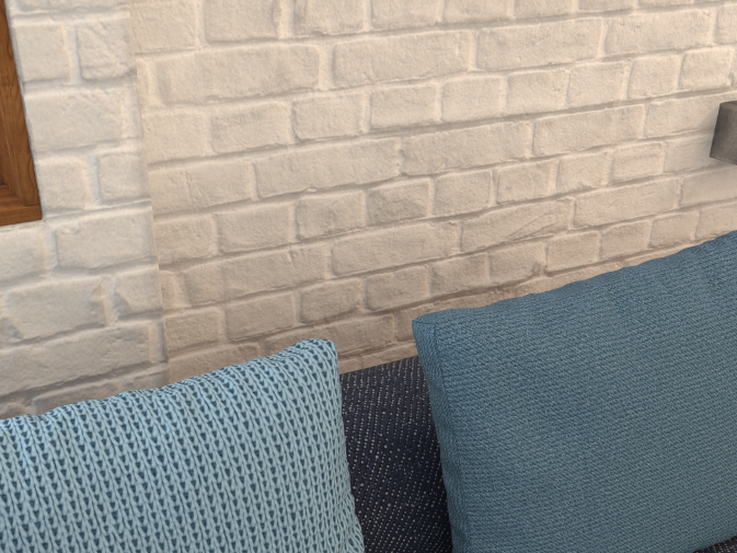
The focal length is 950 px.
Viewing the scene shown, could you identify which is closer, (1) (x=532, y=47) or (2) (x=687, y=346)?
(2) (x=687, y=346)

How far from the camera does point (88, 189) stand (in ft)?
3.95

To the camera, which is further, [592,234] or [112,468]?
[592,234]

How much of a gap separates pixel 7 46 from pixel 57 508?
1.74ft

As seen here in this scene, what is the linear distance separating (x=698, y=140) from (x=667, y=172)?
8cm

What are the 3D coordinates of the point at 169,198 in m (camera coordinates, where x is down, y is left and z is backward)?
(-0.11, 0.29, -1.45)

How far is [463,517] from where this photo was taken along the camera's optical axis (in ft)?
3.83

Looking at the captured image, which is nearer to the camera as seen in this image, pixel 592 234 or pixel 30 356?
pixel 30 356

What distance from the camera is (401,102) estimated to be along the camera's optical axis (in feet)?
5.24

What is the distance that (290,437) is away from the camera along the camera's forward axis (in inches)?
39.1

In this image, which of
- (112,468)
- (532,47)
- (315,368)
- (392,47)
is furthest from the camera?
(532,47)

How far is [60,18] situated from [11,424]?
472 millimetres

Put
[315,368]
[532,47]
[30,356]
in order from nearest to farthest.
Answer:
[315,368], [30,356], [532,47]

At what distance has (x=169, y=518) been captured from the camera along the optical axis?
0.92m

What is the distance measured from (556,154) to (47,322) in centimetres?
97

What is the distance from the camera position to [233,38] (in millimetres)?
1429

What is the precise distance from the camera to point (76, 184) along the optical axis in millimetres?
1195

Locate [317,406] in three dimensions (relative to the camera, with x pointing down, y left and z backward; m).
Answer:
(0.14, 0.06, -1.03)

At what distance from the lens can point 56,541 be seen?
869mm

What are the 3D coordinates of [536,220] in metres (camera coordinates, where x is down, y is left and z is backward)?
(-0.10, -0.30, -1.82)

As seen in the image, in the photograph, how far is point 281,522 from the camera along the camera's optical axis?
0.97m

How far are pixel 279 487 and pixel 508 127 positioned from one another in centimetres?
93

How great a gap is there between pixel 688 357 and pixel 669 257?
15 cm
